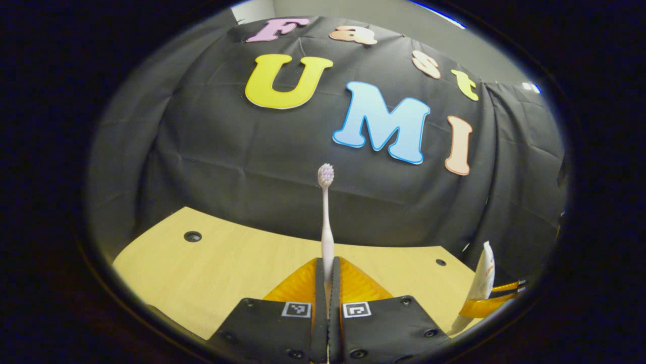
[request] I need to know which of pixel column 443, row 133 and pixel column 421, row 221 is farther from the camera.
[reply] pixel column 421, row 221
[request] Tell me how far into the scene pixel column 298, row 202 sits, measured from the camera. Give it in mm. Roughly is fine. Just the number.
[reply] 582
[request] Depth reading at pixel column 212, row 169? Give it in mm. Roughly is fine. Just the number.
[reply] 528
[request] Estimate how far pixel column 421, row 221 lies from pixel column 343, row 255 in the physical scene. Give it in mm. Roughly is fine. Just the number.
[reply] 410
